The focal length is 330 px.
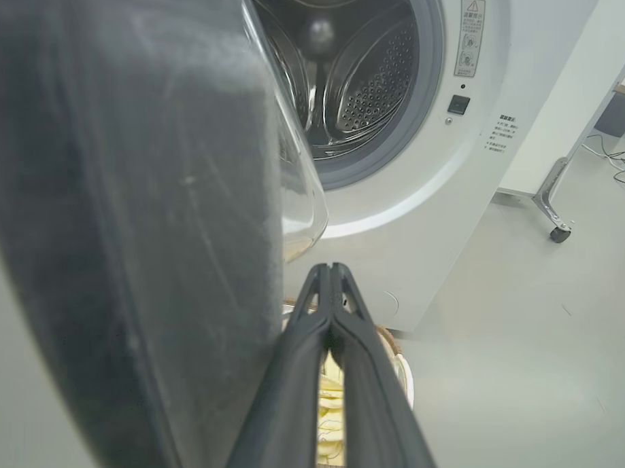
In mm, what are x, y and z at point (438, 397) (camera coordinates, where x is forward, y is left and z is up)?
(609, -229, -300)

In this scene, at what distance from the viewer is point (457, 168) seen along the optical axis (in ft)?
1.438

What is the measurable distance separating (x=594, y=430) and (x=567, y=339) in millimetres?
217

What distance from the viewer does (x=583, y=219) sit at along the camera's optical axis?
1251 mm

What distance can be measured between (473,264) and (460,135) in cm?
60.3

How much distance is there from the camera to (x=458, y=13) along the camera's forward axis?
0.345m

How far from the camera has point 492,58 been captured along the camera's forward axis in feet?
1.192

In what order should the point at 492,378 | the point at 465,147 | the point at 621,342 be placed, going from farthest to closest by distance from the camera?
the point at 621,342 > the point at 492,378 > the point at 465,147

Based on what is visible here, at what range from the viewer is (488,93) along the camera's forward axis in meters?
0.384

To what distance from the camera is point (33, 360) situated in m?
0.552

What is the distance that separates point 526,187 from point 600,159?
124.3cm

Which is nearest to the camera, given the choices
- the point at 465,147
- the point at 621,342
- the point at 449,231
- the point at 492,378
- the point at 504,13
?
the point at 504,13

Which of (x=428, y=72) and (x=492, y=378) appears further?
(x=492, y=378)

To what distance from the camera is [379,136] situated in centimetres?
44.9

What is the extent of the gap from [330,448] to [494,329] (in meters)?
0.506

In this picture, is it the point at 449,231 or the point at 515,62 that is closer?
the point at 515,62

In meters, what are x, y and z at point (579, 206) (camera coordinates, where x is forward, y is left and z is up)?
(1.344, -1.123, 0.116)

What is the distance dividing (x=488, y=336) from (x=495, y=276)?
0.737ft

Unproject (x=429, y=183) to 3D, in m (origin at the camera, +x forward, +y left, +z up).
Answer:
(0.468, -0.166, 0.072)

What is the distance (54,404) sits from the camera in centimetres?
51.0

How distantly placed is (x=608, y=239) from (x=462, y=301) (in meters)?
0.816

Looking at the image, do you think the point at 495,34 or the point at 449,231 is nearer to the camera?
the point at 495,34

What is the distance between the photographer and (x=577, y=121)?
101.7cm
